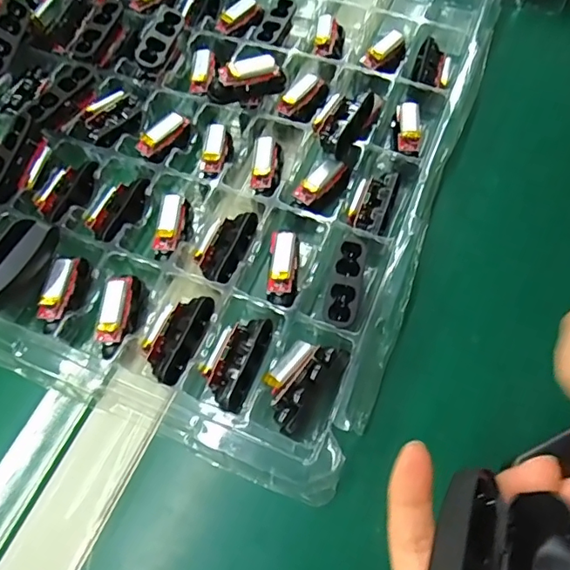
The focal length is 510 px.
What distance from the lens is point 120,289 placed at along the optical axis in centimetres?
32.4

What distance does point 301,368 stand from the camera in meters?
0.302

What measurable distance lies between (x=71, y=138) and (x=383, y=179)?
0.233 meters

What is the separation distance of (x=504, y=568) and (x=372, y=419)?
0.153 meters

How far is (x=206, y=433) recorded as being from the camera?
0.906 ft

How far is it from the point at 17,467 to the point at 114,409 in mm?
68

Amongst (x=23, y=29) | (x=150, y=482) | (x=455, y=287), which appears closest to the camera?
(x=150, y=482)

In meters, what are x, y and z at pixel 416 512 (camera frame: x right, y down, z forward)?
(0.053, 0.092, 0.206)

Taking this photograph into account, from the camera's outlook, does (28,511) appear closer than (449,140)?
Yes

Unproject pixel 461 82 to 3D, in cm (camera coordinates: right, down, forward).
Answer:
(13.2, -15.2, 38.2)

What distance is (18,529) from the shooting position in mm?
296

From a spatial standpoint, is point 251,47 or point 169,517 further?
point 251,47

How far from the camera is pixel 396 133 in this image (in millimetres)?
389

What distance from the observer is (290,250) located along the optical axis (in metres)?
0.330

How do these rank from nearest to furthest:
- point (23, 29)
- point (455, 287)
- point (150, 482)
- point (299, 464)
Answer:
1. point (299, 464)
2. point (150, 482)
3. point (455, 287)
4. point (23, 29)

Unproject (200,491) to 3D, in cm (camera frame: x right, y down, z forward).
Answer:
(-4.8, 11.9, 29.4)

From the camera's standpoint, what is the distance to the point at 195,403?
289 millimetres

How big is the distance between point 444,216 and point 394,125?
3.31 inches

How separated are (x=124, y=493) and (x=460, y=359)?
8.91 inches

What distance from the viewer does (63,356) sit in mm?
301

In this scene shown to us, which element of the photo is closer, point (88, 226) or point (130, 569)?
point (130, 569)

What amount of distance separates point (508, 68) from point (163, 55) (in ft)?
1.000

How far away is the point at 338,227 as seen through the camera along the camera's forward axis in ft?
1.105
